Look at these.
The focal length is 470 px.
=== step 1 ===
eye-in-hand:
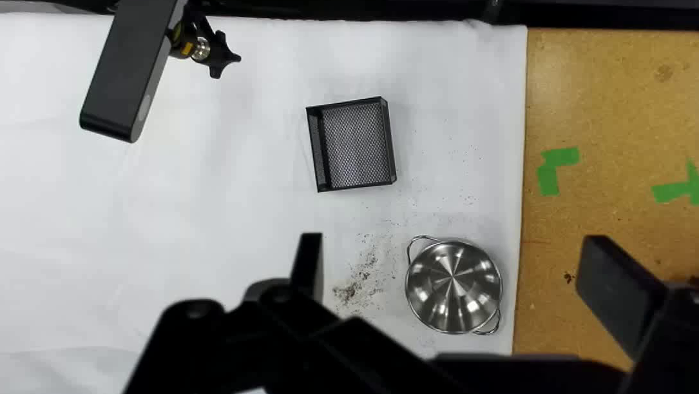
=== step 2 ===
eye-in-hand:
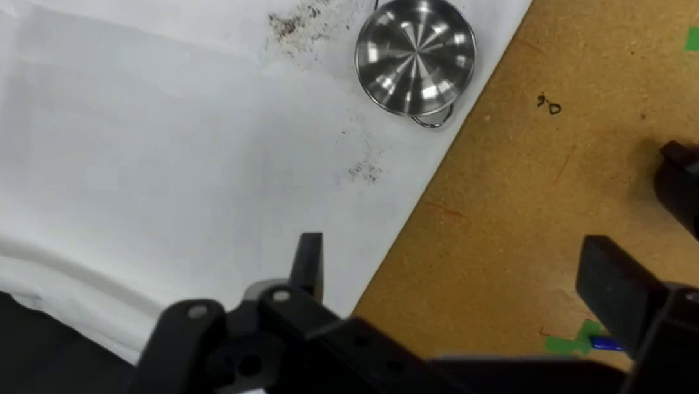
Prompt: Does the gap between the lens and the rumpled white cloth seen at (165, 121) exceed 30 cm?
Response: Yes.

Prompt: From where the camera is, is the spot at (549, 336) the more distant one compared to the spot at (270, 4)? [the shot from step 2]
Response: Yes.

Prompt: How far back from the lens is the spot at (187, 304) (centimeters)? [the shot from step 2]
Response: 10.9

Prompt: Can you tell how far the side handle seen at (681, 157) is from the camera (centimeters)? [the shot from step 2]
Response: 48.5

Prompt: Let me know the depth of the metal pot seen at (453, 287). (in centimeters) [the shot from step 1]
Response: 62.2

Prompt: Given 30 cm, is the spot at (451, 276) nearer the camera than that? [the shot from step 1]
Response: No.

